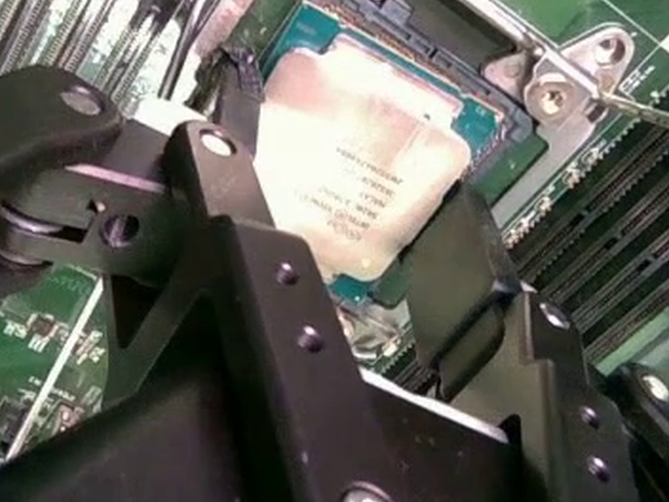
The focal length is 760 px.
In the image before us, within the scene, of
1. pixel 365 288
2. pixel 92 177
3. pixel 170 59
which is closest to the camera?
pixel 92 177

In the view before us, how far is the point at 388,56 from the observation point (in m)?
0.139

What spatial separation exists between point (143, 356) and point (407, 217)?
0.071 meters

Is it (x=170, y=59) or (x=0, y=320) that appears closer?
(x=170, y=59)

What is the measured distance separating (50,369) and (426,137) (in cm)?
11.4

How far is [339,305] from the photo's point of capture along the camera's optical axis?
17.2 cm

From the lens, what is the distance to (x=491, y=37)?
143mm

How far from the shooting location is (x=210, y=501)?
0.068 m

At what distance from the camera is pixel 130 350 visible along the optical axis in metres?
0.107

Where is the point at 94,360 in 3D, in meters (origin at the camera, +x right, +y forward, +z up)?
(-0.061, 0.189, -0.028)

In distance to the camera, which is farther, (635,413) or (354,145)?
(354,145)

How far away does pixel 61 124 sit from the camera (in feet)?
0.324

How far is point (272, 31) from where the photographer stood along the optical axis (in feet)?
0.461

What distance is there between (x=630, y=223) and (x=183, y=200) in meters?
0.105

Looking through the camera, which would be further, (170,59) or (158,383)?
(170,59)

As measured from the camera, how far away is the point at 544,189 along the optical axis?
0.162 meters

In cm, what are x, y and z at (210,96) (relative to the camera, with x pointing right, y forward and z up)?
(-2.4, 14.4, 3.0)

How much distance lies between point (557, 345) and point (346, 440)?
5.5cm

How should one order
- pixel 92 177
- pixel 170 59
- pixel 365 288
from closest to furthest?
1. pixel 92 177
2. pixel 170 59
3. pixel 365 288

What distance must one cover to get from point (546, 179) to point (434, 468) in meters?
0.091

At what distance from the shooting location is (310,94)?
0.141 metres

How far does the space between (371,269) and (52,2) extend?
8.3 cm

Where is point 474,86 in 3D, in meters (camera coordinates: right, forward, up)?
(0.027, 0.146, 0.032)
